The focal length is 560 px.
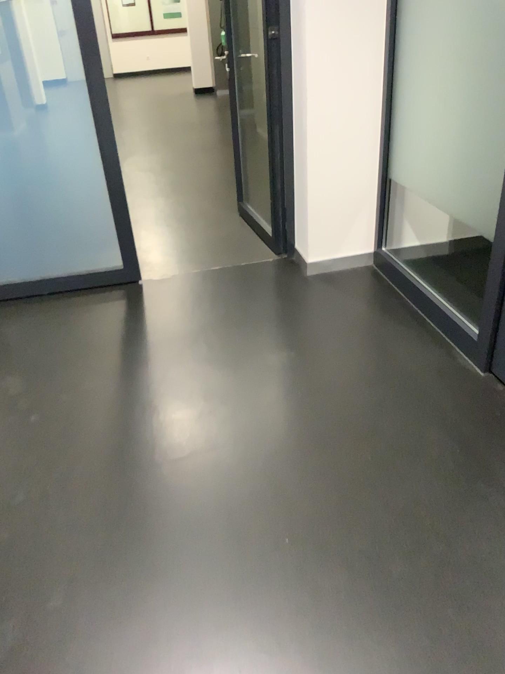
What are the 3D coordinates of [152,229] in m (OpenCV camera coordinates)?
(-0.70, -0.71, 3.96)

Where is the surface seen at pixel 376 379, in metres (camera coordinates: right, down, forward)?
(0.51, 0.20, 2.31)

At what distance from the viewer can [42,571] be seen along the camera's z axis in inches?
64.3

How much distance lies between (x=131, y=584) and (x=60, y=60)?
2370mm

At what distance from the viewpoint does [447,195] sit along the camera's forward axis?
7.75ft

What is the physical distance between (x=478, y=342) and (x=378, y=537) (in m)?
1.03

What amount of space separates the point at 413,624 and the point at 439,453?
25.4 inches

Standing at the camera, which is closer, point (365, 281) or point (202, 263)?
point (365, 281)

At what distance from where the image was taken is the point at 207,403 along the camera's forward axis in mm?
2248

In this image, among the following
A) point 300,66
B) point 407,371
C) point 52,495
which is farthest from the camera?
point 300,66

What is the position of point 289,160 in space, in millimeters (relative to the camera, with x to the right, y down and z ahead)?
(209, -930, 3100)

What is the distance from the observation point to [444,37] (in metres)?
2.23

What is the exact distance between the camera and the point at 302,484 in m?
1.85

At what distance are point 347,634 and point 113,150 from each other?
2.55 m

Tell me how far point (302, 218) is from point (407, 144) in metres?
0.67

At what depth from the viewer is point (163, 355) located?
8.43 feet

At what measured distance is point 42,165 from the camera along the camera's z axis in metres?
2.92

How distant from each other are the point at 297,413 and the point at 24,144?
195 centimetres

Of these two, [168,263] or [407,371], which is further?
[168,263]

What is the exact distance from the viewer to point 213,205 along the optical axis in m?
4.40

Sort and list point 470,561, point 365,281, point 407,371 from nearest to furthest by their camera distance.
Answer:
point 470,561
point 407,371
point 365,281

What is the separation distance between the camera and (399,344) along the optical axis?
251 cm
